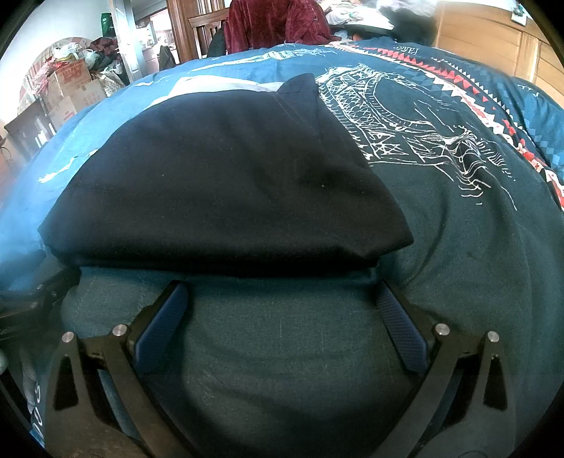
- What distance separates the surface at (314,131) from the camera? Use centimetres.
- 16.3 centimetres
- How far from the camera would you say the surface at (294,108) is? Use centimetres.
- 19.3 centimetres
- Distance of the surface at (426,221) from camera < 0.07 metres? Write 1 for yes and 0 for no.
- 0
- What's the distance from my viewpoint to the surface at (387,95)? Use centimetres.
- 22.1 centimetres
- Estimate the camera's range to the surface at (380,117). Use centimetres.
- 19.3 centimetres
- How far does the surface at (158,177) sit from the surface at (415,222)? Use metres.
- 0.167 metres
